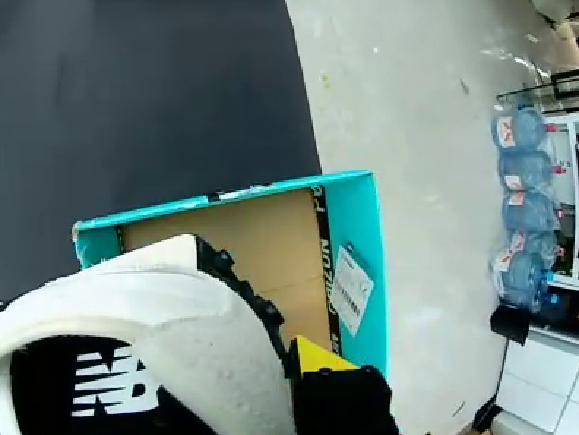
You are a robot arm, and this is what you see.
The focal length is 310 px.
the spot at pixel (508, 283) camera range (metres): 1.7
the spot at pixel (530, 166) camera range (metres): 1.6
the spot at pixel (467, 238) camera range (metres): 1.7
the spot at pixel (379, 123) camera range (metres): 1.4
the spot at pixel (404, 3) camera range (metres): 1.5
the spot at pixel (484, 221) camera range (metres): 1.7
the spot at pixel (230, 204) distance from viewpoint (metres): 0.4
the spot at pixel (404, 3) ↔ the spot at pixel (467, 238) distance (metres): 1.5
